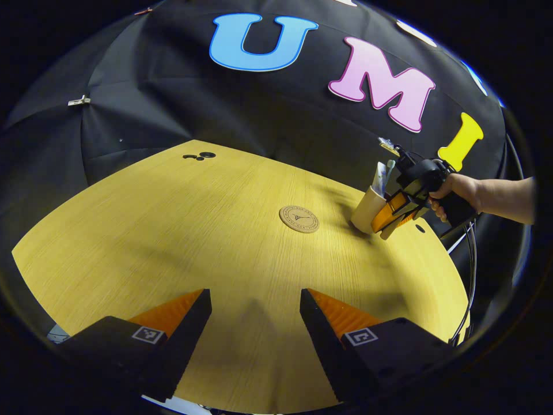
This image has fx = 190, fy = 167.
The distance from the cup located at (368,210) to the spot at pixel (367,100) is 15.7 inches.
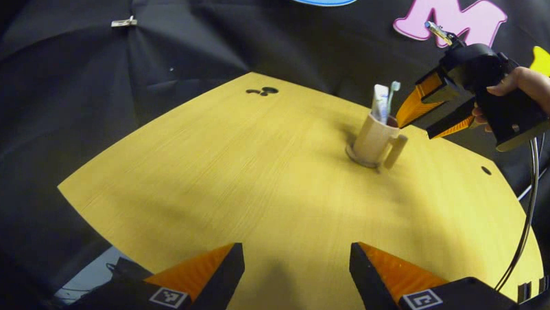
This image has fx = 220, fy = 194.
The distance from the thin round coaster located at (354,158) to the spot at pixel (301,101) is 11.3 inches.
